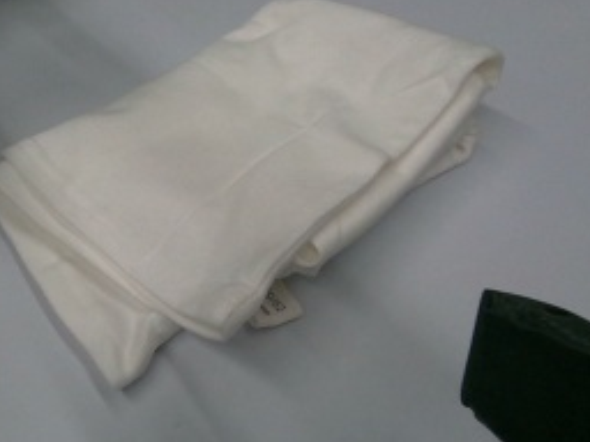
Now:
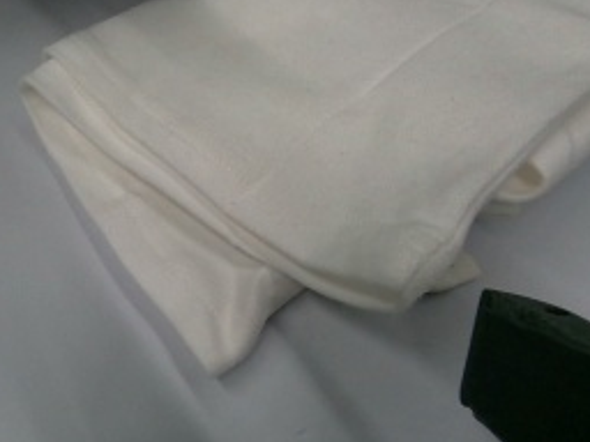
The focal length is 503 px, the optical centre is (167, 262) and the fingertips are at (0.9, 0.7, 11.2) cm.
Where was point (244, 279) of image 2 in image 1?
[140, 320]
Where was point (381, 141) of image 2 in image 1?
[229, 225]
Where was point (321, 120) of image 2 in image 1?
[193, 209]
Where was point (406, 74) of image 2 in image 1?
[251, 177]
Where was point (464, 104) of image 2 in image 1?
[279, 202]
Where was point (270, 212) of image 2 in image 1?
[157, 274]
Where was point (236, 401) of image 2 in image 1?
[134, 406]
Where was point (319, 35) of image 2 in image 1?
[197, 145]
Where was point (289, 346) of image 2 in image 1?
[173, 367]
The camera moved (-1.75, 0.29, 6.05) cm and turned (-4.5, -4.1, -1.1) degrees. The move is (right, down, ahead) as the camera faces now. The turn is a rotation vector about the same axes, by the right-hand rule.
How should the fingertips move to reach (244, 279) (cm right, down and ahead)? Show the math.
Same point in image 1: (140, 320)
Lens distortion: small
Without the rotation = (140, 320) rotated by (4.5, 4.1, 1.1) degrees = (175, 280)
Parallax in x = 175 - 244 = -69 px
Pixels from centre = 175 - 167 = 8 px
Depth = (focal length · move right - pixels from centre · move ahead) / parallax = (503 · (-1.75) - 8 · 6.05) / (-69) = (-880.25 - 48.4) / (-69) = -928.65 / (-69) = 13.5 cm
Right of the camera = (x - centre x) · depth / focal length = (244 - 167) · 13.5 / 503 = 2.1 cm
Down from the camera = (y - centre y) · depth / focal length = (279 - 262) · 13.5 / 503 = 0.5 cm
Offset = (right, down, depth) - fingertips = (2.1, 0.5, 13.5) - (0.9, 0.7, 11.2) = (1.2, -0.2, 2.3) cm
Between the fingers? no
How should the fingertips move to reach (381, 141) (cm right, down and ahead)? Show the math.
Same point in image 1: (229, 225)
Lens distortion: small
Without the rotation = (229, 225) rotated by (4.5, 4.1, 1.1) degrees = (268, 186)
Parallax in x = 268 - 381 = -113 px
Pixels from centre = 268 - 167 = 101 px
Depth = (focal length · move right - pixels from centre · move ahead) / parallax = (503 · (-1.75) - 101 · 6.05) / (-113) = (-880.25 - 611.05) / (-113) = -1491.3 / (-113) = 13.2 cm
Right of the camera = (x - centre x) · depth / focal length = (381 - 167) · 13.2 / 503 = 5.6 cm
Down from the camera = (y - centre y) · depth / focal length = (141 - 262) · 13.2 / 503 = -3.2 cm
Offset = (right, down, depth) - fingertips = (5.6, -3.2, 13.2) - (0.9, 0.7, 11.2) = (4.7, -3.9, 2.0) cm
Between the fingers? no
